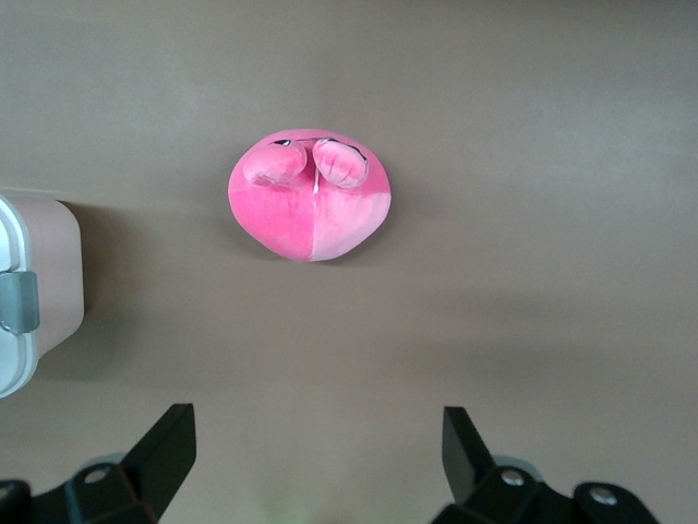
How far apart are the fingertips and the toy at x=311, y=195, in mm? Tell me briefly.
Close to 290 millimetres.

